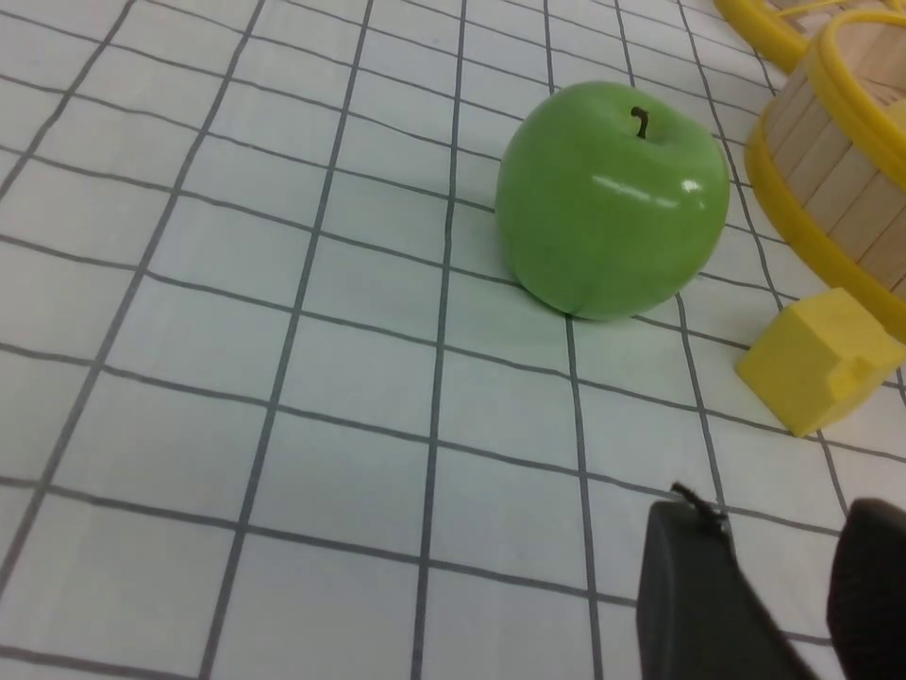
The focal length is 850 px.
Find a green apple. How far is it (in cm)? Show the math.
Position in the image: (612, 182)
Endpoints: (548, 303), (665, 104)
Apparent size = sqrt((665 - 548)**2 + (303 - 104)**2) = 231 px
Real size ~ 7.7 cm
Distance = focal length * real size / apparent size = 850 * 7.7 / 231 = 28.3 cm
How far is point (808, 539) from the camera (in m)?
0.27
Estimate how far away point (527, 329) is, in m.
0.30
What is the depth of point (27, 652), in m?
0.18
